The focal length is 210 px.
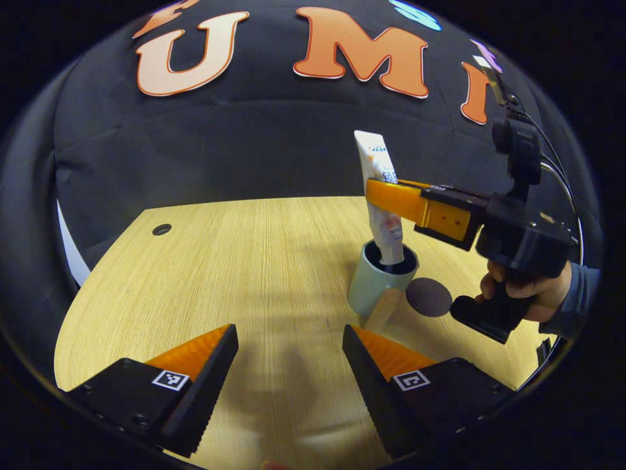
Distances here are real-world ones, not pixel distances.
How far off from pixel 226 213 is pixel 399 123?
0.552 meters

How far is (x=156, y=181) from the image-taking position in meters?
0.475

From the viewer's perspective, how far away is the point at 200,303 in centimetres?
26.8

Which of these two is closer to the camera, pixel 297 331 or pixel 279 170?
pixel 297 331

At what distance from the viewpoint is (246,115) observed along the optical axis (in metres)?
0.405

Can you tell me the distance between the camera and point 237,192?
0.559m

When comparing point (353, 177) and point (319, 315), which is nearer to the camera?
point (319, 315)

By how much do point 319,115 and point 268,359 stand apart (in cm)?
56.2

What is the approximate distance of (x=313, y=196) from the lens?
603 millimetres

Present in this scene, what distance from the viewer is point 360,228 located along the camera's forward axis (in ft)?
1.550

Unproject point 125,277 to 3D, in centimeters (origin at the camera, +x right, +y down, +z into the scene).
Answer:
(-37.6, 10.0, 28.1)

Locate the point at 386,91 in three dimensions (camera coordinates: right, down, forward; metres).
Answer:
(0.204, -0.416, 0.386)

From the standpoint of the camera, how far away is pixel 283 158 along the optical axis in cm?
50.8

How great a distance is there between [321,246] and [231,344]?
30.5 cm

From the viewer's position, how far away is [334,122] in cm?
44.8

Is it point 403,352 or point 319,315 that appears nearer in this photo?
point 403,352

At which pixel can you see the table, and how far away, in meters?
(239, 260), 0.358 meters

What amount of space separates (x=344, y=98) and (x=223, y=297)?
0.551 meters

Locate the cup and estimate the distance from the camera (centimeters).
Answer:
[379, 281], 23.3 centimeters
